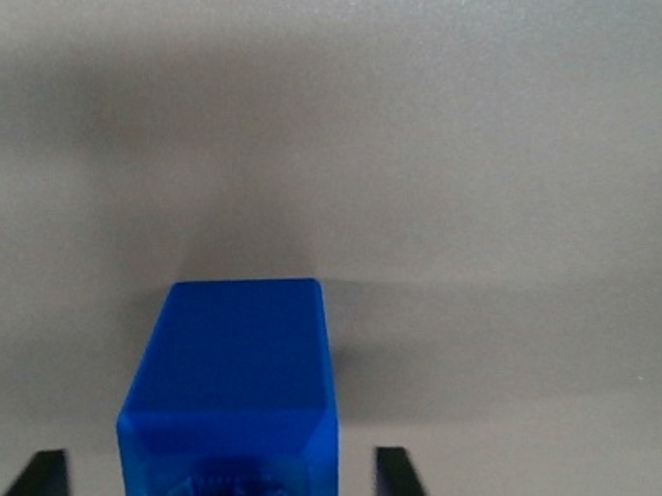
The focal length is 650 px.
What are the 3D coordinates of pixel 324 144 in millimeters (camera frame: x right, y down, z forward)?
(-2, -29, 184)

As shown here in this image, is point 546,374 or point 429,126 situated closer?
point 429,126

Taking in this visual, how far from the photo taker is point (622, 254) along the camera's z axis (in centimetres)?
20.1

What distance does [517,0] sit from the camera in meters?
0.174

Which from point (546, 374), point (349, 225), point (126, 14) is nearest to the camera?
point (126, 14)

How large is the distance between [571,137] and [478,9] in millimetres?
45

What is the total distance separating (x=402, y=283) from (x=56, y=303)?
10.6cm

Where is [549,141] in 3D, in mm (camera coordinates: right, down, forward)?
(61, -30, 188)

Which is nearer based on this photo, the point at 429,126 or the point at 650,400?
the point at 429,126

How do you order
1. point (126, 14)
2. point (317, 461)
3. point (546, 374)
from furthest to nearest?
1. point (546, 374)
2. point (126, 14)
3. point (317, 461)

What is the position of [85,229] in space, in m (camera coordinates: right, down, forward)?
(-0.073, -0.006, 0.188)

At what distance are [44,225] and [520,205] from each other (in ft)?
0.458

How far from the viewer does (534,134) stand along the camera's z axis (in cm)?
18.7

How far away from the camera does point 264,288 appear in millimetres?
192

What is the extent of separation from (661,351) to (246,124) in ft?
0.479

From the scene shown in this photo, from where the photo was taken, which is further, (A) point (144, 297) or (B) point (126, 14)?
(A) point (144, 297)

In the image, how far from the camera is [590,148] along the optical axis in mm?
189

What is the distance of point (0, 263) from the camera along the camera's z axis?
0.622ft

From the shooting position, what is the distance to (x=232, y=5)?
0.169 meters

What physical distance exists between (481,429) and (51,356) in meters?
0.141

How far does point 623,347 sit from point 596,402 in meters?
0.020

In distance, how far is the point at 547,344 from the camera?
0.689ft

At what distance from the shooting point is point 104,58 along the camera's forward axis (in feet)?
0.562
